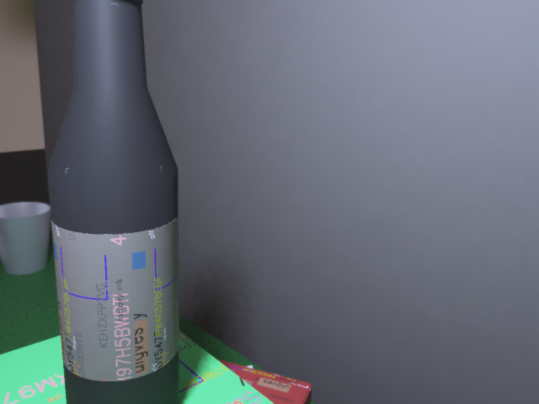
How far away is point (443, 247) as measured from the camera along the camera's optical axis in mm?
386

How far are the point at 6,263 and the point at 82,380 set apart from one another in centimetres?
45.1

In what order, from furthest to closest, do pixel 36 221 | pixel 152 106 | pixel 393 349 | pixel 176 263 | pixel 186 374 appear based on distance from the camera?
pixel 36 221 → pixel 393 349 → pixel 186 374 → pixel 176 263 → pixel 152 106

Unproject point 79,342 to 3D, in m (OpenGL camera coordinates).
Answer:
(-0.090, -0.067, -0.235)

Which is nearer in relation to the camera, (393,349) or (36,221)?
(393,349)

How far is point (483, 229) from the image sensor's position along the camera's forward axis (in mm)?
361

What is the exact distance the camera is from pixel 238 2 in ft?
1.647

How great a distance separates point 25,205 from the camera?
0.662m

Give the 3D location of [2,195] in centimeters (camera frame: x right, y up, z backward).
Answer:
(-180.4, 4.3, -334.3)

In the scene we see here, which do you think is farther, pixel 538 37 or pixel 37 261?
pixel 37 261

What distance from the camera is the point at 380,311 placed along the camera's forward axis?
440mm

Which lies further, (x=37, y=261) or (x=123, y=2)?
(x=37, y=261)

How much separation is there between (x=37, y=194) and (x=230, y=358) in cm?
334.3

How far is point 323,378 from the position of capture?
50.4 cm

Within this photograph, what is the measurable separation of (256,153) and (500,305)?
0.895ft

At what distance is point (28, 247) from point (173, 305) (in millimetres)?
444

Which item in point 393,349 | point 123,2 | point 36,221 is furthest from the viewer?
point 36,221

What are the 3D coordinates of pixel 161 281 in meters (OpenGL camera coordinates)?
(-0.052, -0.038, -0.239)

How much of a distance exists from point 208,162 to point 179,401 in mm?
336

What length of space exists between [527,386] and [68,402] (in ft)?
1.012

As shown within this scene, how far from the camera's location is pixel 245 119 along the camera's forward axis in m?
0.523

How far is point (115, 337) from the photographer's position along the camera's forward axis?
0.233m

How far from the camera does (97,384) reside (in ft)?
0.785
